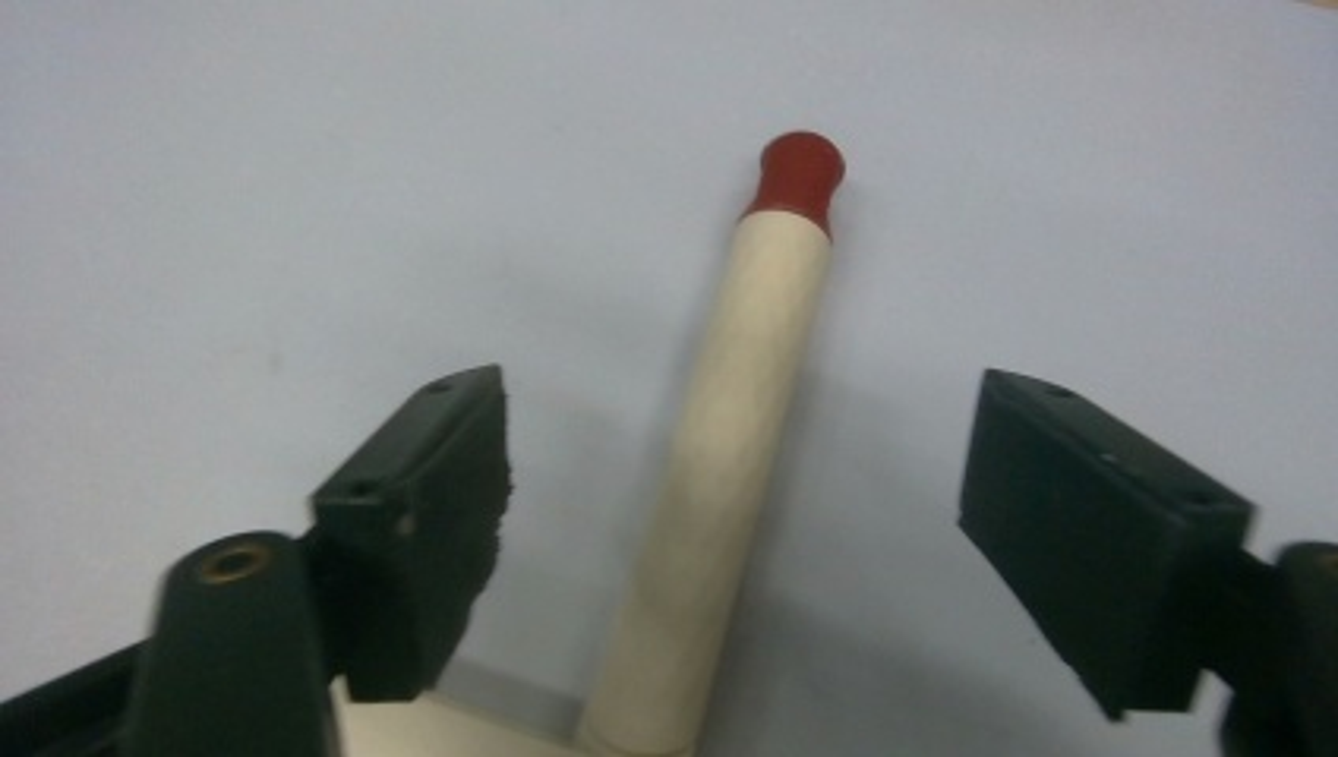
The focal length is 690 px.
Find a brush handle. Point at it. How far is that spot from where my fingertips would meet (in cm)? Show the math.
Where the fingertips would meet: at (722, 418), depth ~ 11.2 cm
Brush handle: at (651, 689), depth ~ 12.1 cm
Ahead = object depth - fingertip depth = 12.1 - 11.2 = 0.9 cm
Right of the fingertips ~ -1.2 cm
Down from the fingertips ~ 4.8 cm
Straight-line distance = sqrt(ahead**2 + right**2 + down**2) = sqrt(0.9**2 + (-1.2)**2 + 4.8**2) = 5.0 cm
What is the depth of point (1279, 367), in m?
0.163
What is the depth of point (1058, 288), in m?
0.173
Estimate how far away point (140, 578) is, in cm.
13.8
